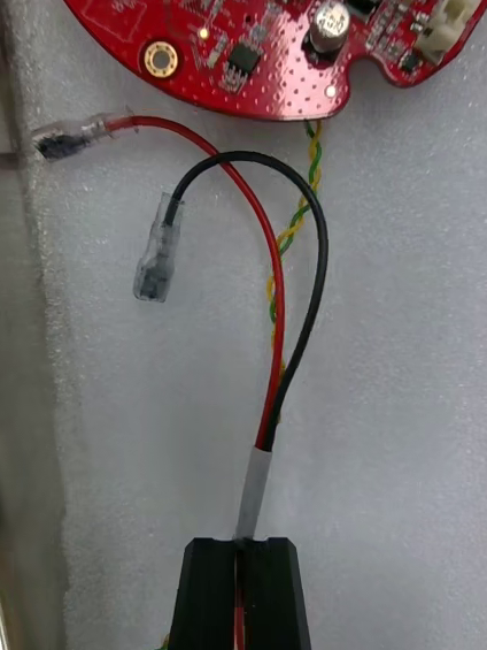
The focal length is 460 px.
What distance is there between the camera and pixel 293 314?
0.335ft

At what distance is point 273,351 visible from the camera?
0.103 m

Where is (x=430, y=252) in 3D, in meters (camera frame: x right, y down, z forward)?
(0.040, -0.015, 0.097)

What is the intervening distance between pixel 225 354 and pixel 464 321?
0.176 ft

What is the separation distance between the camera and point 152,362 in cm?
10.7

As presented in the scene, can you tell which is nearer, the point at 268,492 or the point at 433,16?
the point at 433,16

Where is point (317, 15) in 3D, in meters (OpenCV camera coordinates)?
(0.013, -0.052, 0.077)

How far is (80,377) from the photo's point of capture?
10.9 centimetres

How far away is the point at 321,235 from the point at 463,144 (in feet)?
0.111

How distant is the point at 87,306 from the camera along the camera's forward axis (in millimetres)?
106

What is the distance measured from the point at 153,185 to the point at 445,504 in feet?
0.330

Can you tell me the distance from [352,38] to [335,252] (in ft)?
0.130

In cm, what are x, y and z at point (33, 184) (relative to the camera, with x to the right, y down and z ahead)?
(-4.6, -3.1, 10.0)

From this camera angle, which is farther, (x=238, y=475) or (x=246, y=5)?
(x=238, y=475)

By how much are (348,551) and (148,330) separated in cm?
7.4

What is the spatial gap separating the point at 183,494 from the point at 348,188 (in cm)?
8.3

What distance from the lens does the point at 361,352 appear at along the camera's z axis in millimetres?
103

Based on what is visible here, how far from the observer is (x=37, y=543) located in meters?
0.112

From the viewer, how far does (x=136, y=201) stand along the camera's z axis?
0.100 meters

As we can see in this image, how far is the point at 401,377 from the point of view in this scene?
103mm
